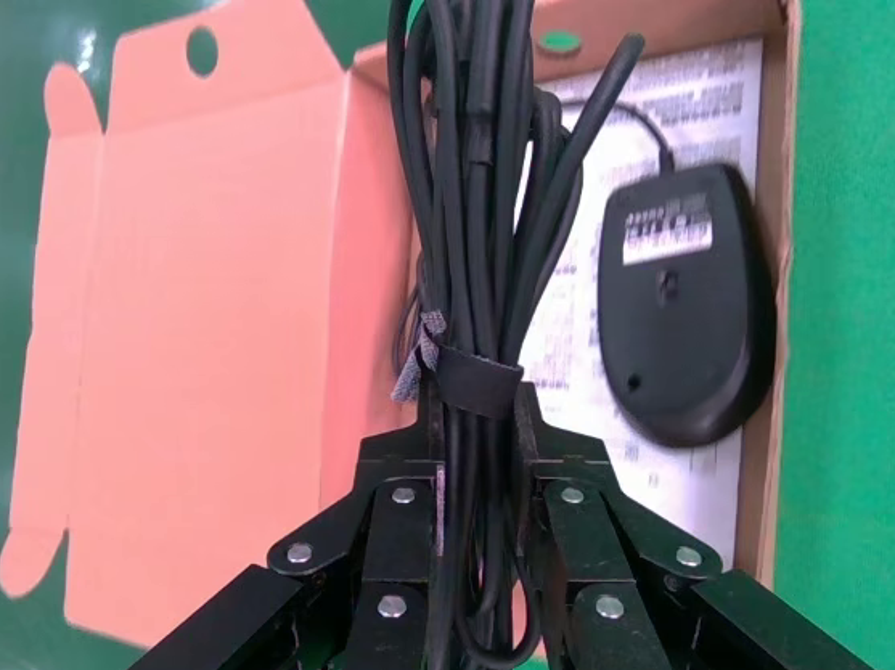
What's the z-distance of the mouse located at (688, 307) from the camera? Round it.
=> It's about 23 centimeters away.
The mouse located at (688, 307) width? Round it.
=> Roughly 6 centimeters.
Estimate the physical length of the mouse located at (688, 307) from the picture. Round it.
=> About 9 centimeters, I think.
